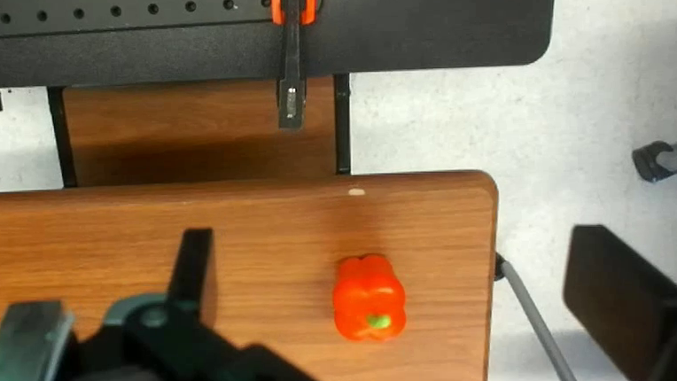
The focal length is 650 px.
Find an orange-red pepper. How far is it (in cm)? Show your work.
Position in the image: (369, 298)
Edges: (369, 254), (369, 340)
Apparent size = 340 - 254 = 86 px
Actual size ≈ 5.8 cm
Distance from the camera = focal length * actual size / apparent size = 650 * 5.8 / 86 = 43.8 cm
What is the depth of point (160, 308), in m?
0.117
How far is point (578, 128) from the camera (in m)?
1.325
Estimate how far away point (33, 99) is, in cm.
133.9
